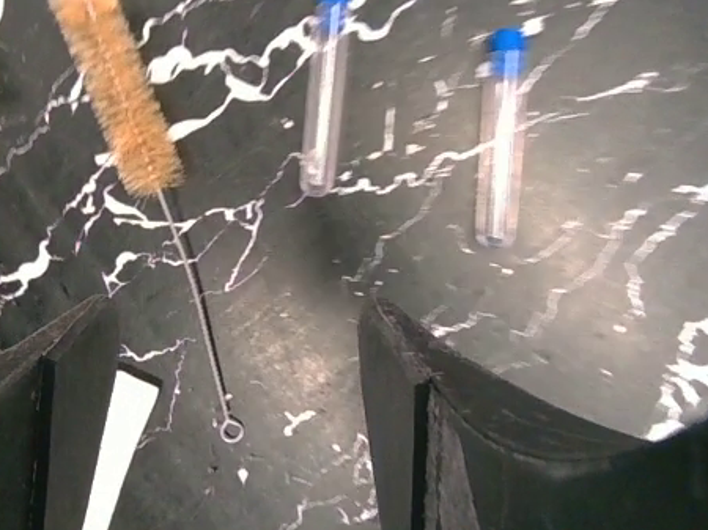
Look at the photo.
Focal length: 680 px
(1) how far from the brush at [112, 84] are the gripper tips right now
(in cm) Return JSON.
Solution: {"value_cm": 15.6}
